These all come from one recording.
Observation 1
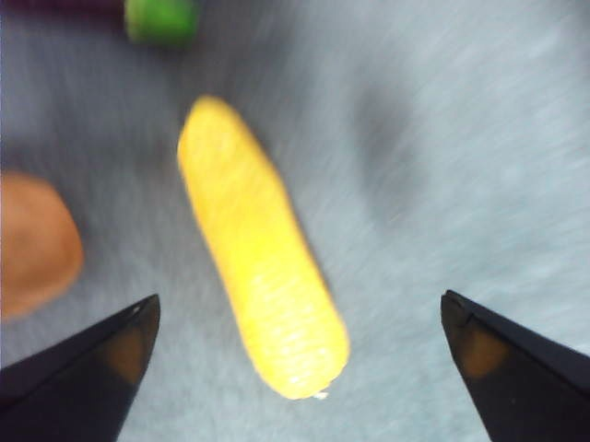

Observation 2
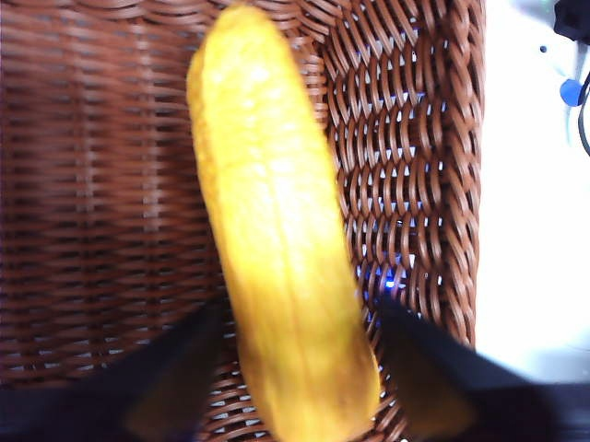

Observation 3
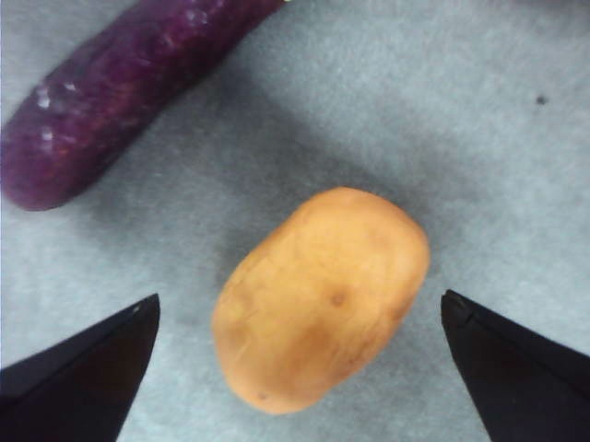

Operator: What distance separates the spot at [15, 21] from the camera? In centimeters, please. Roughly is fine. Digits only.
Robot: 21
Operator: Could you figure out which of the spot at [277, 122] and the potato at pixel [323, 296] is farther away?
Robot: spot at [277, 122]
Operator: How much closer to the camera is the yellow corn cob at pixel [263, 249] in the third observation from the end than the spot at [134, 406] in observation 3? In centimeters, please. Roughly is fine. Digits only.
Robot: 5
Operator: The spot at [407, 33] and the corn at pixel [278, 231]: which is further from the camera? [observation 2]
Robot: spot at [407, 33]
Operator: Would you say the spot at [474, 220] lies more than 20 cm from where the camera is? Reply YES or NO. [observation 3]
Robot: NO
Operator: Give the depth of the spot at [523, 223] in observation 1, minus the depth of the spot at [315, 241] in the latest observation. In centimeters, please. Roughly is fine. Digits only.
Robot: 10
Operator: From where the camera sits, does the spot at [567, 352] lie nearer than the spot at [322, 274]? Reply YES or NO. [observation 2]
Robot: NO
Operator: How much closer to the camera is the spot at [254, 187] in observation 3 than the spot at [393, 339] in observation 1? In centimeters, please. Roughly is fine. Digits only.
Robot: 3
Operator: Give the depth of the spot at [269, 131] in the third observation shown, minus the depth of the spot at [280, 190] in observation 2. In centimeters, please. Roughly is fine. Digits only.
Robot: 7
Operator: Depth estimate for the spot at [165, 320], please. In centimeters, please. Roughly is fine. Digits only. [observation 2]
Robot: 18
